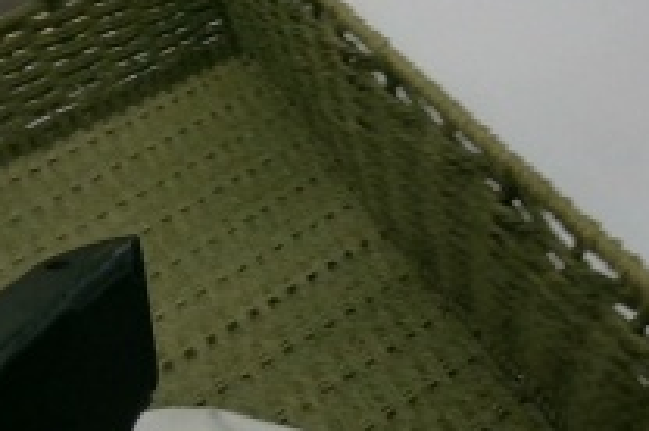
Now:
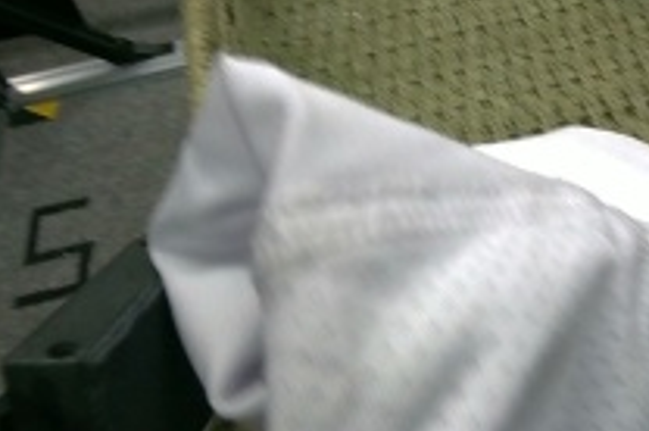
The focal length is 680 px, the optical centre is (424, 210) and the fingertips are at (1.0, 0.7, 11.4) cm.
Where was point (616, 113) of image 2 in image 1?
[176, 362]
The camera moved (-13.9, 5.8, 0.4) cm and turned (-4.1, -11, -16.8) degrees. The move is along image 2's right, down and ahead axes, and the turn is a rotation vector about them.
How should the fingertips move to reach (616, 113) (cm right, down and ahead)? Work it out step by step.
Same point in image 1: (176, 362)
Lens distortion: small
With the camera's turn undone = (176, 362) rotated by (4.1, 11, 16.8) degrees = (292, 251)
Shift in x = 292 - 616 = -324 px
Pixels from centre = 292 - 424 = -132 px
Depth = (focal length * move right - pixels from centre * move ahead) / shift = (680 * (-13.9) - (-132) * 0.4) / (-324) = (-9452 - (-52.8)) / (-324) = -9399.2 / (-324) = 29.0 cm
Right of the camera = (x - centre x) * depth / focal length = (616 - 424) * 29.0 / 680 = 8.2 cm
Down from the camera = (y - centre y) * depth / focal length = (113 - 210) * 29.0 / 680 = -4.1 cm
From the fingertips = (right, down, depth) - fingertips = (8.2, -4.1, 29.0) - (1.0, 0.7, 11.4) = (7.2, -4.8, 17.6) cm
Between the fingers? no
